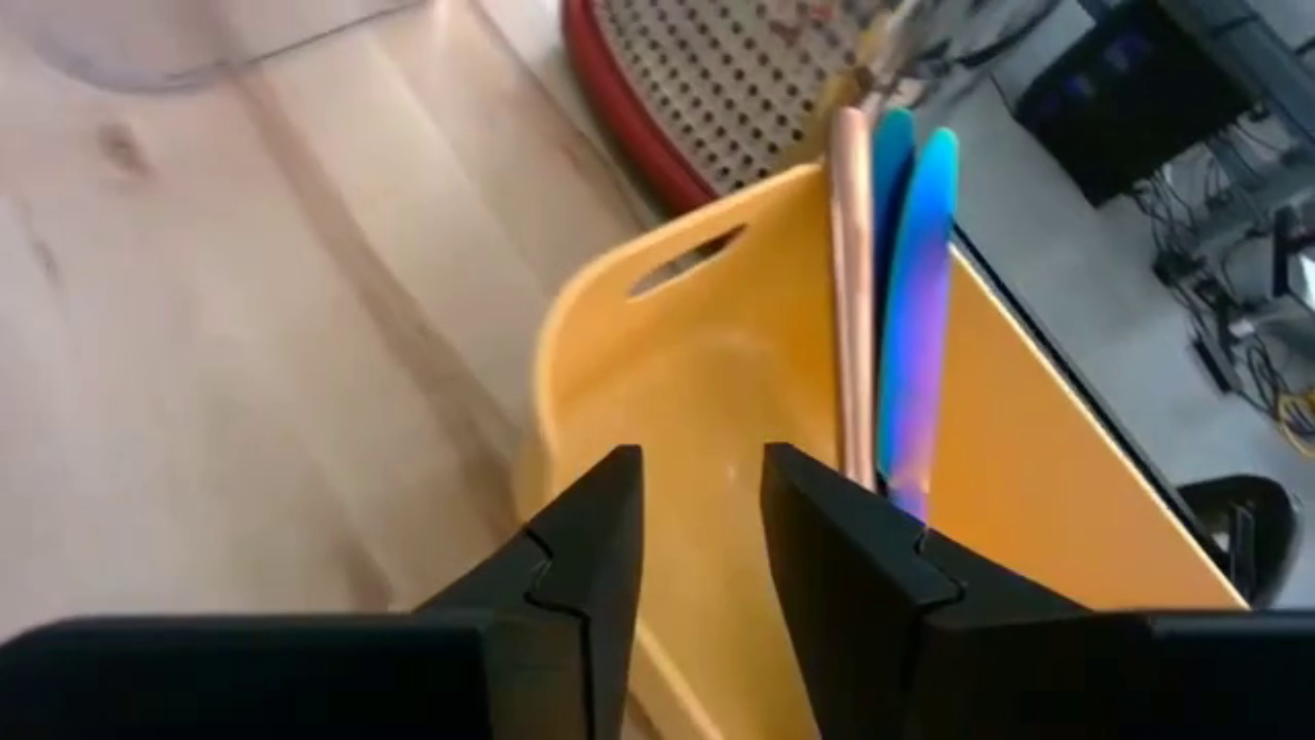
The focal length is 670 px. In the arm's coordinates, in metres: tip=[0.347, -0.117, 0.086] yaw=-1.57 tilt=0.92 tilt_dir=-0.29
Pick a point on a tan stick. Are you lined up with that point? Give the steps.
Tan stick: pixel (851, 288)
Going straight down, the gripper lands at: (579, 583)
Gap right in the image: about 0.057 m
Gap up in the image: about 0.073 m
Image right, in the arm's axes = (cos(yaw), sin(yaw)) = (cos(-1.57), sin(-1.57)) = (0.001, -1.000)
Image up, in the arm's axes = (-sin(yaw), cos(yaw)) = (1.000, 0.001)
Move = gap right * image right + gap up * image up = 0.057 * (0.001, -1.000) + 0.073 * (1.000, 0.001) = (0.073, -0.057) m
Goal = tip + move = (0.347, -0.117) + (0.073, -0.057) = (0.420, -0.174) m
Length of the move = sqrt(0.073^2 + (-0.057)^2) = 0.093 m
Lined up (within 0.02 m)? 0.093 >= 0.02, so no
